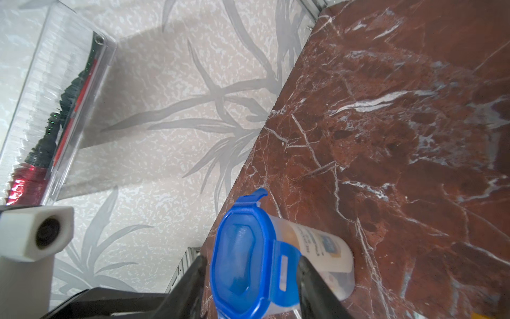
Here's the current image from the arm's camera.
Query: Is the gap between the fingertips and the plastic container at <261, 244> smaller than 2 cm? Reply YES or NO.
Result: NO
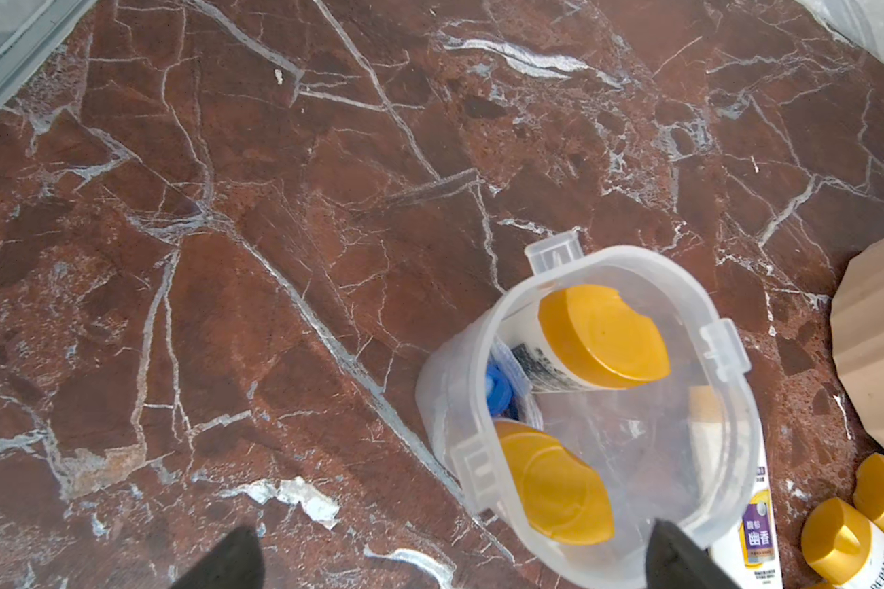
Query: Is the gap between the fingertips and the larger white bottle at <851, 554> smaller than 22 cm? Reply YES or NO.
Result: NO
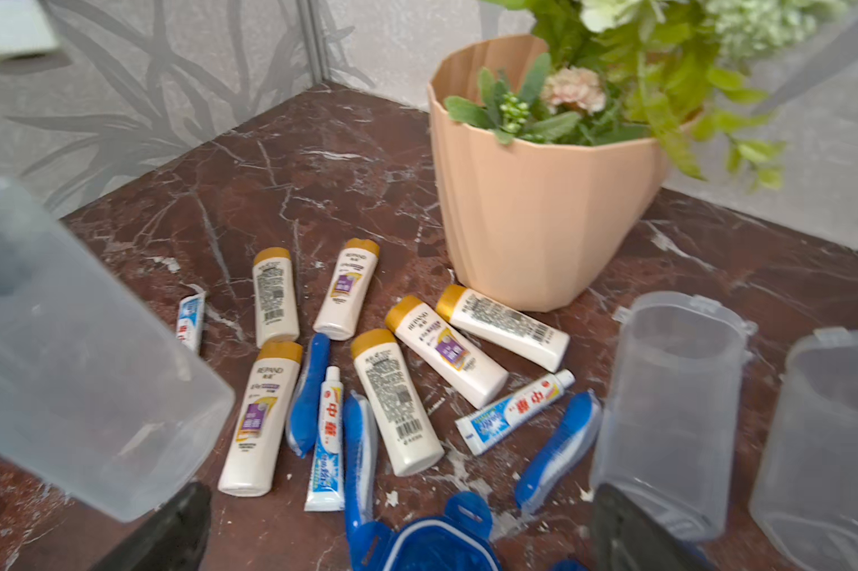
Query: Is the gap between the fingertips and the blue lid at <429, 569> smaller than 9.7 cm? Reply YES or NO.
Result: NO
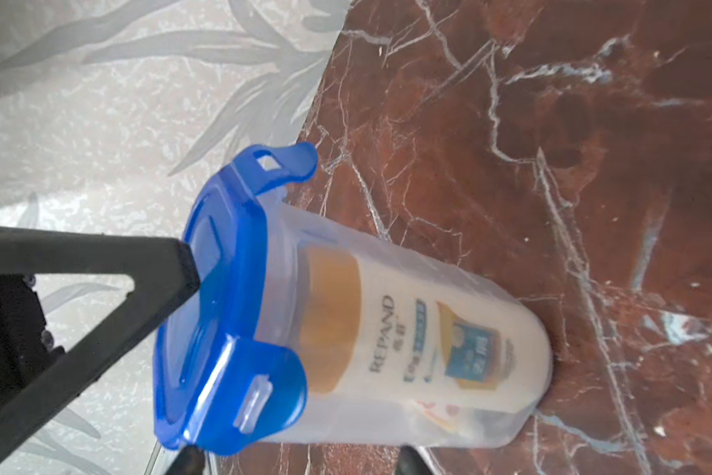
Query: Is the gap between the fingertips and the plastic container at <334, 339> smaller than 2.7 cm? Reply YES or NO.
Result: NO
